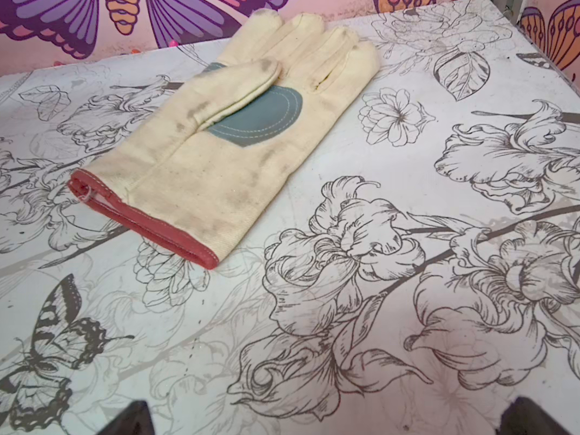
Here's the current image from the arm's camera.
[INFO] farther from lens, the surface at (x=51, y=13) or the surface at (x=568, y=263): the surface at (x=51, y=13)
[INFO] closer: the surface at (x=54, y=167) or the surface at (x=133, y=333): the surface at (x=133, y=333)
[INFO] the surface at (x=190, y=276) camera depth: 21.7cm
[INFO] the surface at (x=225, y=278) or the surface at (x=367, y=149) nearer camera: the surface at (x=225, y=278)
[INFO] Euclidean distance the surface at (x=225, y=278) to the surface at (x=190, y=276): 2.1cm
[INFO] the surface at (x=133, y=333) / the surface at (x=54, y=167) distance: 16.2cm
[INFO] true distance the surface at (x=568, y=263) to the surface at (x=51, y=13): 49.0cm
